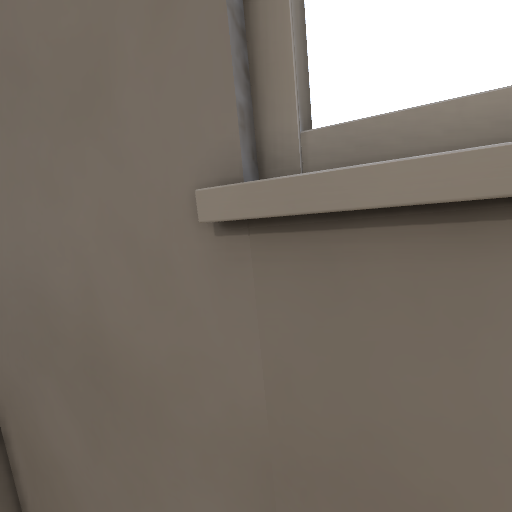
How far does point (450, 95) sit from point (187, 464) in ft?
1.501

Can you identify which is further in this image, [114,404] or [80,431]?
[80,431]

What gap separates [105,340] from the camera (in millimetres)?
371

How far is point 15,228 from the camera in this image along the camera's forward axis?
0.420 m

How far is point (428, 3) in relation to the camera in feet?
0.746

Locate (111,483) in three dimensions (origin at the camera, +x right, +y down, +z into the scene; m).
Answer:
(-0.214, 0.337, 0.427)

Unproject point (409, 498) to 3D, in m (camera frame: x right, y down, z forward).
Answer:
(0.121, 0.192, 0.228)

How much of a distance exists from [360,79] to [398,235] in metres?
0.155

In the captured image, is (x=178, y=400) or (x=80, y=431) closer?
(x=178, y=400)

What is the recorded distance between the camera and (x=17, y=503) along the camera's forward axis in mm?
604

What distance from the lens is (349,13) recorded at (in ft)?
0.828

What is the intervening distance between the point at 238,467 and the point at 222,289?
0.195 m

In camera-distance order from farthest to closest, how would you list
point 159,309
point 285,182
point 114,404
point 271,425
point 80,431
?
1. point 80,431
2. point 114,404
3. point 159,309
4. point 271,425
5. point 285,182

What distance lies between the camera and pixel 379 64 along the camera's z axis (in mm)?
249

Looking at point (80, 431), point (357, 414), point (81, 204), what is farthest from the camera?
point (80, 431)

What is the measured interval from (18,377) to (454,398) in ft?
2.098

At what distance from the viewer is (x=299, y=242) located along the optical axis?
231 mm

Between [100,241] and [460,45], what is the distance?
38.9 centimetres

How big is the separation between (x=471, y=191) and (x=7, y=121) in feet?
1.699

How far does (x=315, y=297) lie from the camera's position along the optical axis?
23.3cm

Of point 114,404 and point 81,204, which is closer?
point 81,204

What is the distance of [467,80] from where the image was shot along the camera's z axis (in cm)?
22.5

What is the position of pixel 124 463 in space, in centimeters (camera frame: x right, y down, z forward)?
(-18.3, 28.9, 40.2)
